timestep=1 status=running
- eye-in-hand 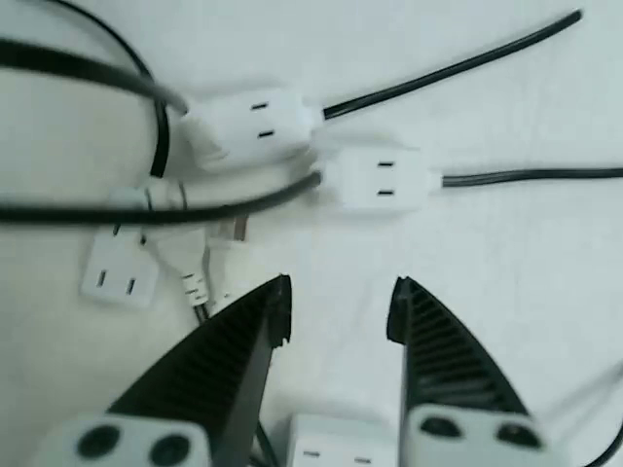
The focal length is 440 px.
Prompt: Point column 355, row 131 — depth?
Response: ~20.0 cm

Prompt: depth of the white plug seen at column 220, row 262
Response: ~20.1 cm

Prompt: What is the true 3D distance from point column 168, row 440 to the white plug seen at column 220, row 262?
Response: ~13.0 cm

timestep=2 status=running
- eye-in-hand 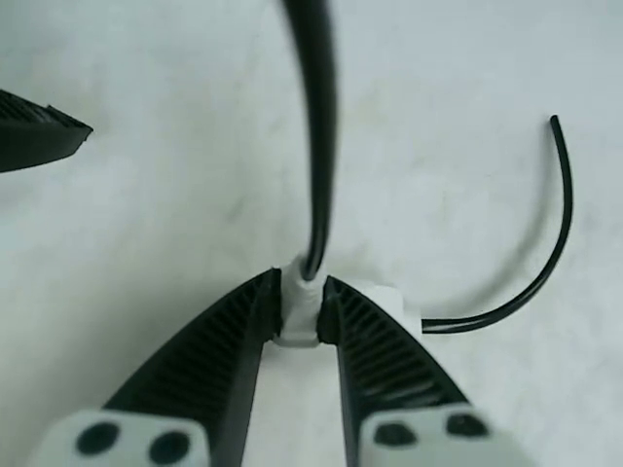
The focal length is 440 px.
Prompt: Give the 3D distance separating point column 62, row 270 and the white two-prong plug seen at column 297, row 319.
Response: ~9.5 cm

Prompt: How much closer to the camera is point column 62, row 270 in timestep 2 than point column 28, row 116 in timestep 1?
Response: 3.5 cm

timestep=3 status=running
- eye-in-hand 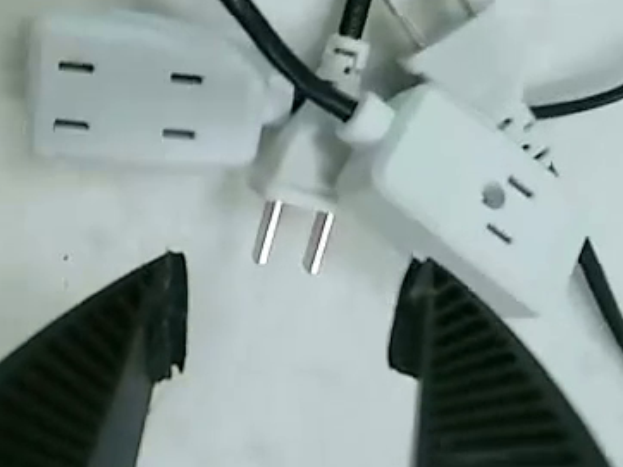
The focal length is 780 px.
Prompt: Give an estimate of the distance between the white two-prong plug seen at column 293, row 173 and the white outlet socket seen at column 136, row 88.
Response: ~3.9 cm

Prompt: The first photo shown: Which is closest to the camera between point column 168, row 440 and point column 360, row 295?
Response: point column 168, row 440

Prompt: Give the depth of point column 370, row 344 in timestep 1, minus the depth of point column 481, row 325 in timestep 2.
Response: 4.4 cm

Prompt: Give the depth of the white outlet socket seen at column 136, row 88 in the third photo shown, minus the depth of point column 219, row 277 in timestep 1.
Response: -4.4 cm

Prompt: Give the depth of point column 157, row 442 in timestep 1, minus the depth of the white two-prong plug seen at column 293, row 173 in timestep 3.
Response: -10.1 cm

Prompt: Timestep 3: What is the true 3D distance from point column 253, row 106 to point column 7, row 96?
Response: ~5.7 cm

